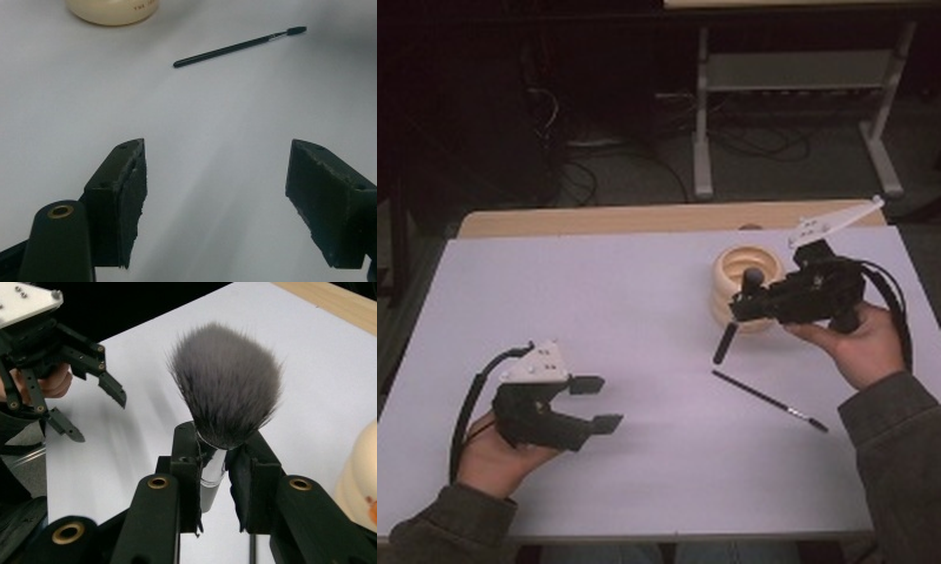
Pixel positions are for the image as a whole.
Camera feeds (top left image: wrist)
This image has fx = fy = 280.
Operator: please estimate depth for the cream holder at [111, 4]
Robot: Approx. 26.7 centimeters.
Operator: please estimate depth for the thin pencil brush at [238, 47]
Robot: Approx. 28.2 centimeters.
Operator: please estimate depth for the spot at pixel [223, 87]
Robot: Approx. 25.0 centimeters.
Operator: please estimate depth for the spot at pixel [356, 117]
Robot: Approx. 24.4 centimeters.
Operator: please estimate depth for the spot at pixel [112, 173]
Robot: Approx. 7.7 centimeters.
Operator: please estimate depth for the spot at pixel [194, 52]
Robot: Approx. 27.6 centimeters.
